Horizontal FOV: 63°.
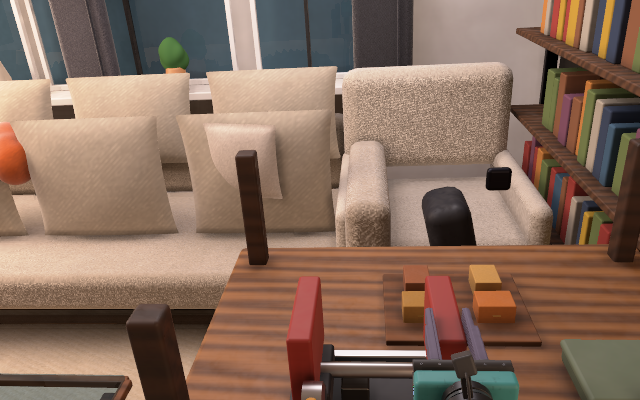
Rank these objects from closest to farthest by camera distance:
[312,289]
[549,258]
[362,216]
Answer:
[312,289], [549,258], [362,216]

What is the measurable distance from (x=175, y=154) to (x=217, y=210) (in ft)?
1.993

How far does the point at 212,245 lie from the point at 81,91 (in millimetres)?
1163

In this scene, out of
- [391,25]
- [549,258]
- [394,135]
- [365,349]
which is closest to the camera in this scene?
[365,349]

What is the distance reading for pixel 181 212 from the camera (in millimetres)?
2769

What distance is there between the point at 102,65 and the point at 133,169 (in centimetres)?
104.9

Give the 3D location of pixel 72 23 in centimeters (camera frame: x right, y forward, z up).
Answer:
(-140.8, 297.0, 100.4)

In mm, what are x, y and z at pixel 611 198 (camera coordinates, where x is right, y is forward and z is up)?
(942, 1686, 5)

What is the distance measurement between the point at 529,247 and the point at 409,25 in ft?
6.010

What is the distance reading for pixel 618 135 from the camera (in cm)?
168.3

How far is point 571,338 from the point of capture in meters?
1.096

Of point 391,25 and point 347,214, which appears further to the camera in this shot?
point 391,25

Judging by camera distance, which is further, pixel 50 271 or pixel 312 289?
pixel 50 271

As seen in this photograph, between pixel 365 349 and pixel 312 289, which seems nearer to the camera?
pixel 312 289

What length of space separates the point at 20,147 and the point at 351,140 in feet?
5.118

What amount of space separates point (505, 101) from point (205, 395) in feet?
6.814

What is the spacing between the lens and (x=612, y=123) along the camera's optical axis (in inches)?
67.47

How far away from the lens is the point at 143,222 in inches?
97.90

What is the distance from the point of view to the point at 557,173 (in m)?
2.258

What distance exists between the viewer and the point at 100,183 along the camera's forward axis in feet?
7.779

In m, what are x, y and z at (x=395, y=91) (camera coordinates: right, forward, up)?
(0.368, 2.547, 0.530)

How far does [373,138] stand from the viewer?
2.657m

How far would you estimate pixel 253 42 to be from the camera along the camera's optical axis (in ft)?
10.655
